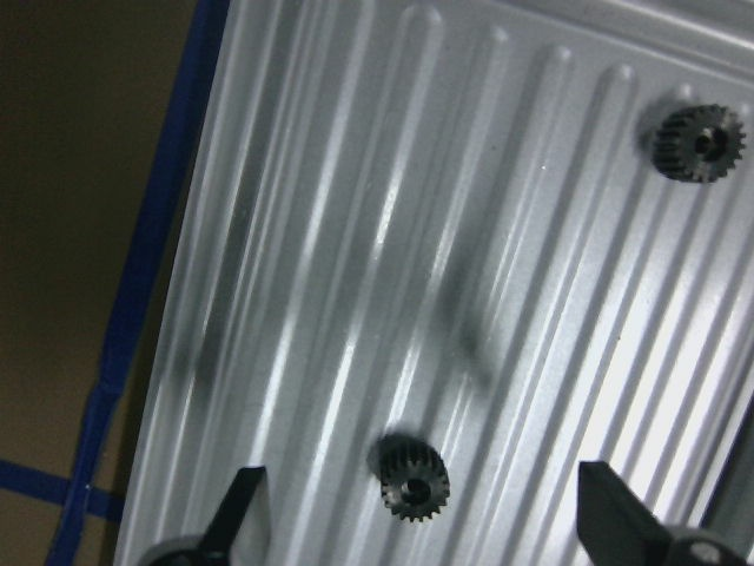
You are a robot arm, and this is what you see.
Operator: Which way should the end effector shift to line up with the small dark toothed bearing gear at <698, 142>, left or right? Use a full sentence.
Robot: Relative to the gripper, the small dark toothed bearing gear at <698, 142> is on the right.
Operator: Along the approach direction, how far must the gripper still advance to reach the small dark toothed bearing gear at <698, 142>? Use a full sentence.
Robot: Looking down the gripper's axis, the fingertips are behind the small dark toothed bearing gear at <698, 142> by 0.3 inches.
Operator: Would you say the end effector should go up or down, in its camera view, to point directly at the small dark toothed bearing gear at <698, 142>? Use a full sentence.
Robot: To point straight at the small dark toothed bearing gear at <698, 142>, the robot's hand shifts in its camera picture up.
